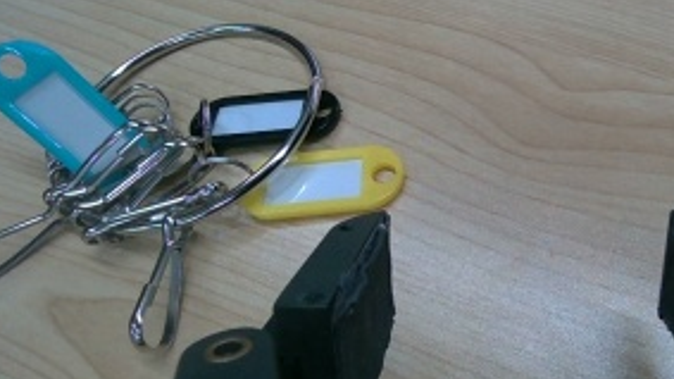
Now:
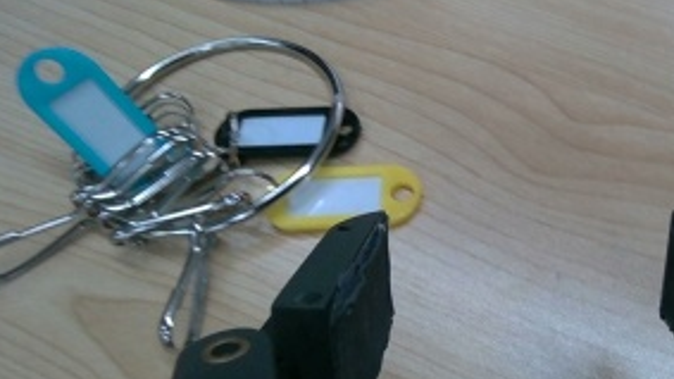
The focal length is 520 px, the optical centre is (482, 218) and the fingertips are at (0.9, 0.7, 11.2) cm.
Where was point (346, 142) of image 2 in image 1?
[324, 125]
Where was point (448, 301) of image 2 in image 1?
[435, 286]
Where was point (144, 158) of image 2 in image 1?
[115, 152]
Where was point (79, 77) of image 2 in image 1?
[45, 71]
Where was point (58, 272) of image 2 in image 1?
[34, 274]
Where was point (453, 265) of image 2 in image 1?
[440, 248]
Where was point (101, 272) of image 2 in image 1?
[77, 272]
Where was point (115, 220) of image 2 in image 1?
[88, 218]
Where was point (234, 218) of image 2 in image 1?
[209, 209]
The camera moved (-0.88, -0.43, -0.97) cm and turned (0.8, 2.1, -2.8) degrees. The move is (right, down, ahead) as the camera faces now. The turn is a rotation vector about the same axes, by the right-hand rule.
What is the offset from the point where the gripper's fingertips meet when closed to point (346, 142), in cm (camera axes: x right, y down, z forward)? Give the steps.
Match in image 1: (324, 125)
Lens distortion: small
With the camera's turn undone = (324, 125) rotated by (-0.8, -2.1, 2.8) degrees = (308, 123)
Disparity in x = 308 − 346 = -38 px
Pixels from centre = 308 − 482 = -174 px
Depth = (focal length × move right − pixels from centre × move ahead) / disparity = (520 × (-0.88) − (-174) × (-0.97)) / (-38) = (-457.6 − 168.78) / (-38) = -626.38 / (-38) = 16.5 cm
Right of the camera = (x − centre x) × depth / focal length = (346 − 482) × 16.5 / 520 = -4.3 cm
Down from the camera = (y − centre y) × depth / focal length = (142 − 218) × 16.5 / 520 = -2.4 cm
From the fingertips = (right, down, depth) − fingertips = (-4.3, -2.4, 16.5) − (0.9, 0.7, 11.2) = (-5.2, -3.1, 5.3) cm
Would closing now pinch that exact spot? no
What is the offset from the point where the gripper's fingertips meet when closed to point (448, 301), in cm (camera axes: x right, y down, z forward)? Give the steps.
Match in image 1: (435, 286)
Lens distortion: small
With the camera's turn undone = (435, 286) rotated by (-0.8, -2.1, 2.8) degrees = (412, 291)
Disparity in x = 412 − 448 = -36 px
Pixels from centre = 412 − 482 = -70 px
Depth = (focal length × move right − pixels from centre × move ahead) / disparity = (520 × (-0.88) − (-70) × (-0.97)) / (-36) = (-457.6 − 67.9) / (-36) = -525.5 / (-36) = 14.6 cm
Right of the camera = (x − centre x) × depth / focal length = (448 − 482) × 14.6 / 520 = -1.0 cm
Down from the camera = (y − centre y) × depth / focal length = (301 − 218) × 14.6 / 520 = 2.3 cm
From the fingertips = (right, down, depth) − fingertips = (-1.0, 2.3, 14.6) − (0.9, 0.7, 11.2) = (-1.9, 1.6, 3.4) cm
Would closing now pinch that exact spot? no
